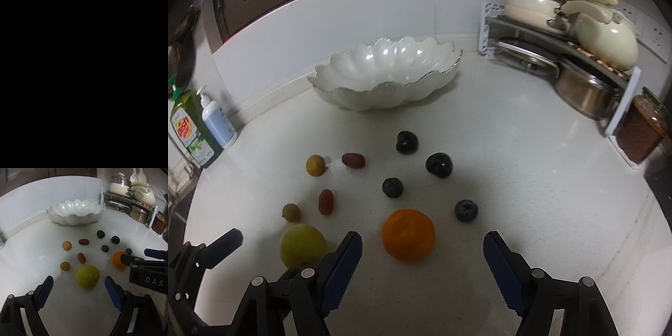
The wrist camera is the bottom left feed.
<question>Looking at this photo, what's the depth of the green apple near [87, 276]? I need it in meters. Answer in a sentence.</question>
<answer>The estimated depth of the green apple near [87, 276] from the camera is 0.134 meters.</answer>
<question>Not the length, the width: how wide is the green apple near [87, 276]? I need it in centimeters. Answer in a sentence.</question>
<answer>For the green apple near [87, 276], the width is 4.5 centimeters.</answer>
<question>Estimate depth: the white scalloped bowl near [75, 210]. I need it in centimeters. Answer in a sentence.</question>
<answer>The camera sees the white scalloped bowl near [75, 210] at a depth of 41.8 centimeters.</answer>
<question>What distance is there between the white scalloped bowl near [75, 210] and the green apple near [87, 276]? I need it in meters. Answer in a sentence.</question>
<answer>The estimated distance from the green apple near [87, 276] to the white scalloped bowl near [75, 210] is 0.416 meters.</answer>
